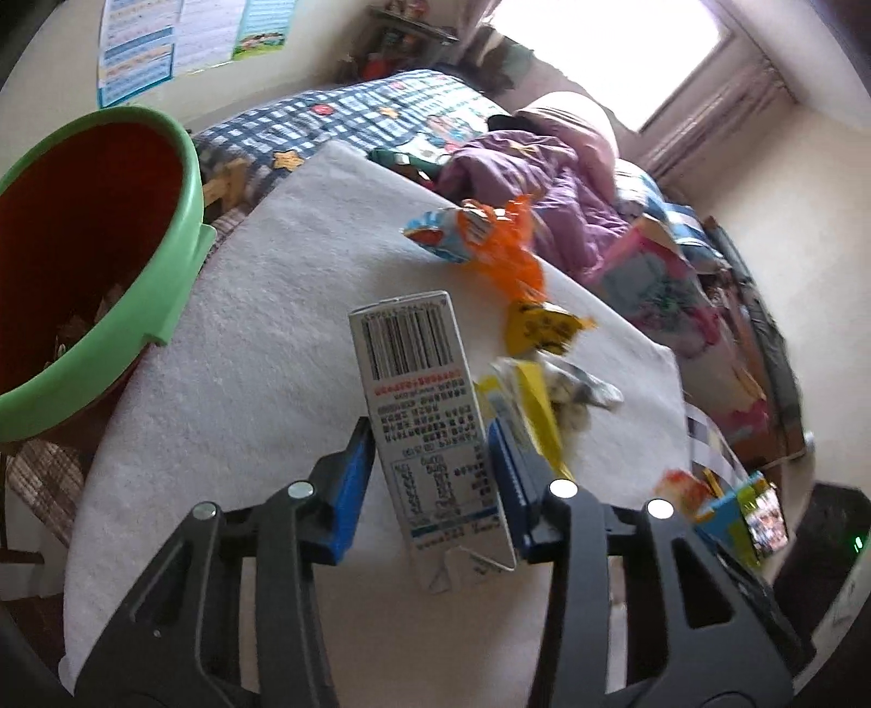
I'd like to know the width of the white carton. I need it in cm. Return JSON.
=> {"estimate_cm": 3.6}
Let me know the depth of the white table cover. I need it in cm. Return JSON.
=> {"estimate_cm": 16.0}
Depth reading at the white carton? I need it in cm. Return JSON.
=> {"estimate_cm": 10.7}
